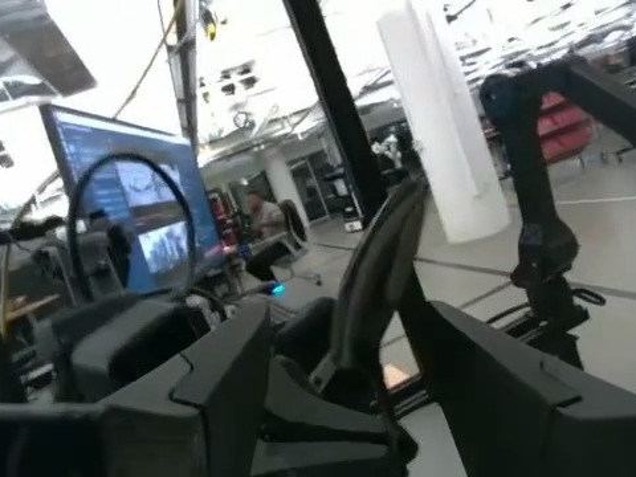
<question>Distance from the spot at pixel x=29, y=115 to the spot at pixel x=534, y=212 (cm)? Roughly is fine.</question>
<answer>476cm</answer>
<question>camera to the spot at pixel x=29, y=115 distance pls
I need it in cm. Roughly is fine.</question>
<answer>407cm</answer>
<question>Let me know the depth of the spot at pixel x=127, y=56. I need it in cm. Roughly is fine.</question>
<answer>364cm</answer>
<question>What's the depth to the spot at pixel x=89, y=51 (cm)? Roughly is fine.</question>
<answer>346cm</answer>
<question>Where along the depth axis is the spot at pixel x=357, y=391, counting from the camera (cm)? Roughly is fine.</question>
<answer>24cm</answer>
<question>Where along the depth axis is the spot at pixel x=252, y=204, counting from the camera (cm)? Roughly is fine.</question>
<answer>529cm</answer>
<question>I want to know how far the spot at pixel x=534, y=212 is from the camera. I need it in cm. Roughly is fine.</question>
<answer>67cm</answer>
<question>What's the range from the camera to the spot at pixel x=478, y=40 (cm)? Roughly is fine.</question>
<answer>546cm</answer>
